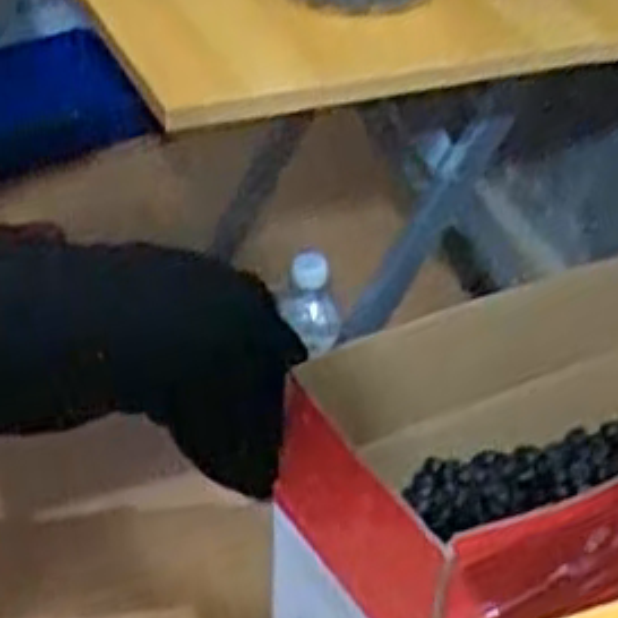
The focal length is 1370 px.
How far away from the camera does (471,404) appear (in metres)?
1.072

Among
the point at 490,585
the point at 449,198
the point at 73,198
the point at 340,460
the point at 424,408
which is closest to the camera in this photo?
the point at 490,585

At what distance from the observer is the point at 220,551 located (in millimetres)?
1187

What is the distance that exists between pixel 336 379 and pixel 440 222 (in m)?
0.296

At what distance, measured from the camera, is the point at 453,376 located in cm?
103.8

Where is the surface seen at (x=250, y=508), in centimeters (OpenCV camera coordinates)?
(-5.3, 18.1, 124.6)

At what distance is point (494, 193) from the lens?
5.396ft

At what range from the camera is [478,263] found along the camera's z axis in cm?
128.6

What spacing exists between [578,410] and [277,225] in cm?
65.2

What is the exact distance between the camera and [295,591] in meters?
1.005

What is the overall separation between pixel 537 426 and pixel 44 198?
878 mm

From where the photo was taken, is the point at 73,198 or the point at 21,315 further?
the point at 73,198

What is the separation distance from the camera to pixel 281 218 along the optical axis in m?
1.692

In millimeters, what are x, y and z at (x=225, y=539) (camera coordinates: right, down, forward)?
(-72, 201, 1196)

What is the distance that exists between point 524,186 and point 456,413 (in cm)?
61.8

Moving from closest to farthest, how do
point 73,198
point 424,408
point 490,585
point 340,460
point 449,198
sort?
point 490,585 < point 340,460 < point 424,408 < point 449,198 < point 73,198

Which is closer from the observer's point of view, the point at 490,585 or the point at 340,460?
the point at 490,585

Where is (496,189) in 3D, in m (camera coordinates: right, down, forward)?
(0.225, -0.143, 1.635)

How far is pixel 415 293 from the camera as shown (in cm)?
128.7

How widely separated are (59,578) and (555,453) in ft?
1.506

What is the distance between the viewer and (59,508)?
48.53 inches

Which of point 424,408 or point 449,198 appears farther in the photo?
point 449,198

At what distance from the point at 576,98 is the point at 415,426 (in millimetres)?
620
